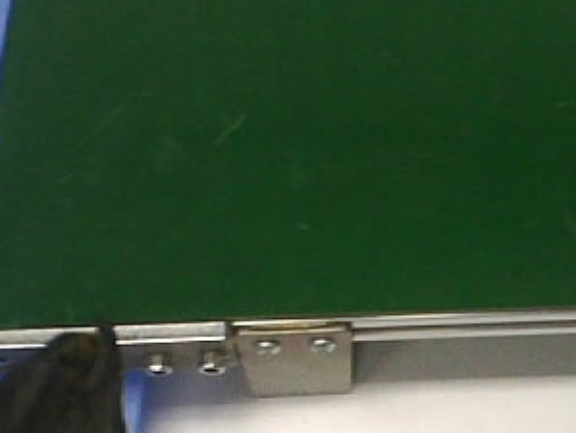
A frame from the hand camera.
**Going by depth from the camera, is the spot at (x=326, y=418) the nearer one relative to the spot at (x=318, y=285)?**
no

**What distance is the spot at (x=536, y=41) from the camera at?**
roughly 0.302 meters

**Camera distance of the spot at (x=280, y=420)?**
roughly 0.328 meters

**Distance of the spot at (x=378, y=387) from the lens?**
roughly 0.329 meters

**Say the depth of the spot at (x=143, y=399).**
roughly 0.332 meters

